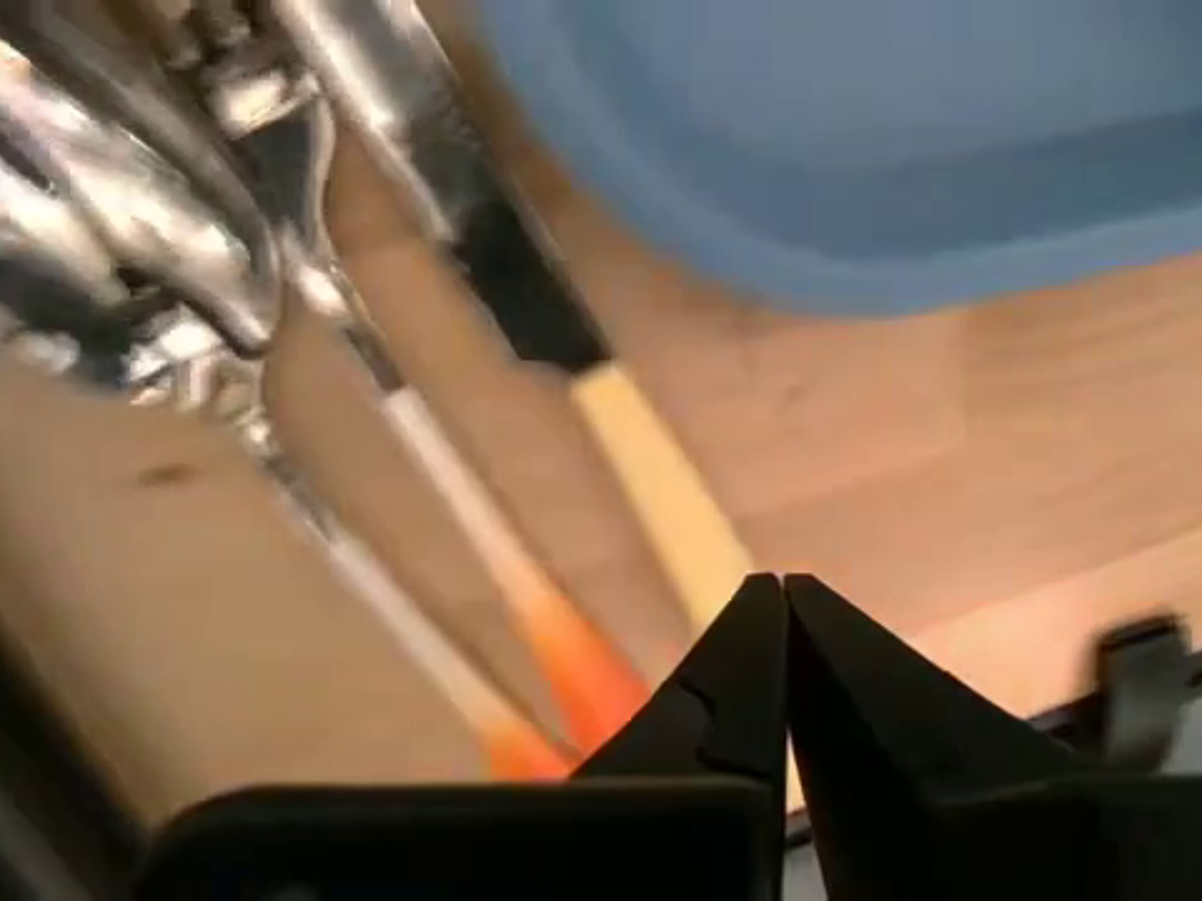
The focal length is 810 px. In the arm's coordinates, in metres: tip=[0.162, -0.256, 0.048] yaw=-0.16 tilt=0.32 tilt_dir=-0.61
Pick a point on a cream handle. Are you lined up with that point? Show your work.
Cream handle: pixel (654, 504)
Spot straight below the gripper: (678, 444)
Gap right in the picture ≈ -0.005 m
Gap up in the picture ≈ -0.011 m
Picture right, in the arm's axes = (cos(yaw), sin(yaw)) = (cos(-0.16), sin(-0.16)) = (0.987, -0.159)
Picture up, in the arm's axes = (-sin(yaw), cos(yaw)) = (0.159, 0.987)
Move = gap right × picture right + gap up × picture up = -0.005 × (0.987, -0.159) + (-0.011) × (0.159, 0.987) = (-0.007, -0.010) m
New position = tip + move = (0.162, -0.256) + (-0.007, -0.010) = (0.155, -0.266) m
Length of the move = √((-0.007)² + (-0.010)²) = 0.012 m
Lined up (within 0.02 m)? 0.012 < 0.02, so yes
